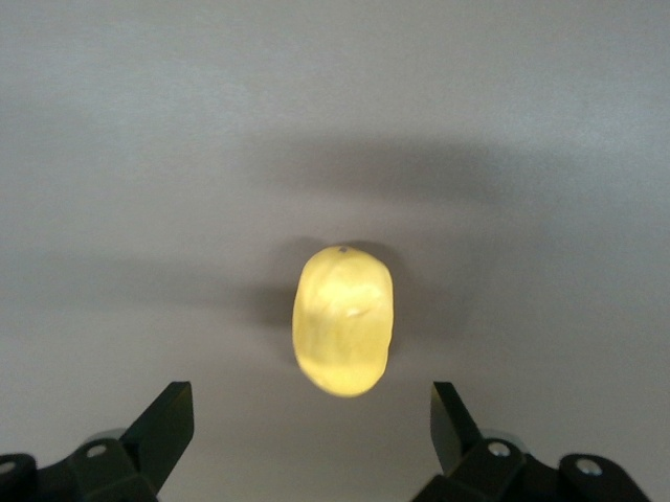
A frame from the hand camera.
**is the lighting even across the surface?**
No, there are soft shadows around the object and some brighter patches on the surface.

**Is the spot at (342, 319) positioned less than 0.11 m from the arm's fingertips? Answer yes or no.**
yes

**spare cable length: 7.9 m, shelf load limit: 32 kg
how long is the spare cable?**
The spare cable is 7.9 m long.

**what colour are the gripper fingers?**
The gripper fingers are black.

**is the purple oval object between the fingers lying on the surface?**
The oval object on the surface is yellow, not purple.

